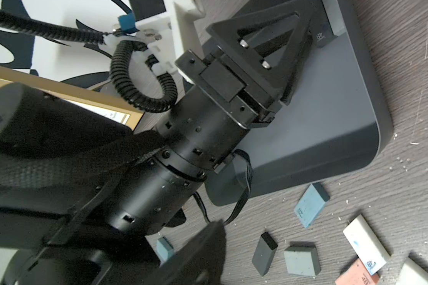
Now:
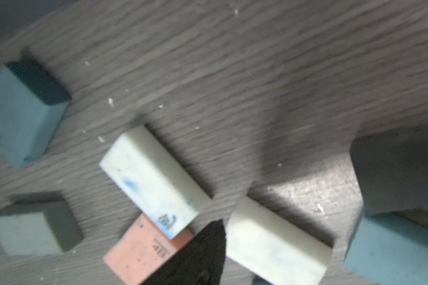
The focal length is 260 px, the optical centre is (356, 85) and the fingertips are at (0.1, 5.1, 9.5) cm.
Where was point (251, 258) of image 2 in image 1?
out of view
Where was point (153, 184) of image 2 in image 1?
[366, 244]
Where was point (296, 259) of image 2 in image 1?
out of view
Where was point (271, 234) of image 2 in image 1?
[423, 280]
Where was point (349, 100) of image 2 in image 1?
out of view
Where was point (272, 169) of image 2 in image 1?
[421, 244]
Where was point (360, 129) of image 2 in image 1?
out of view
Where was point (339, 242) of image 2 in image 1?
out of view
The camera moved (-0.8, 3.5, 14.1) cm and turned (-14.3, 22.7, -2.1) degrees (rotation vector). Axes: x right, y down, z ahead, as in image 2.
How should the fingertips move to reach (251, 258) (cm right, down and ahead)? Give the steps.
Same point in image 1: out of view, so can't triangulate
Depth by eye ≈ 11.0 cm
Right of the camera ≈ -4.4 cm
Down from the camera ≈ 6.8 cm
From the fingertips = (right, down, depth) − fingertips = (-4.4, 6.8, 11.0) − (0.1, 5.1, 9.5) = (-4.5, 1.7, 1.5) cm
Between the fingers? no
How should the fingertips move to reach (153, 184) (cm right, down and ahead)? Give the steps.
Same point in image 1: (366, 244)
Lens distortion: small
Without the rotation = (366, 244) rotated by (14.3, -22.7, 2.1) degrees = (259, 170)
Disparity in x = 259 − 153 = 106 px
Pixels from centre = 259 − 356 = -97 px
Depth = (focal length × move right − pixels from centre × move ahead) / disparity = (260 × (-0.8) − (-97) × 14.1) / 106 = (-208 − (-1367.7)) / 106 = 1159.7 / 106 = 10.9 cm
Right of the camera ≈ -8.5 cm
Down from the camera ≈ 3.9 cm
From the fingertips = (right, down, depth) − fingertips = (-8.5, 3.9, 10.9) − (0.1, 5.1, 9.5) = (-8.6, -1.2, 1.4) cm
Between the fingers? no
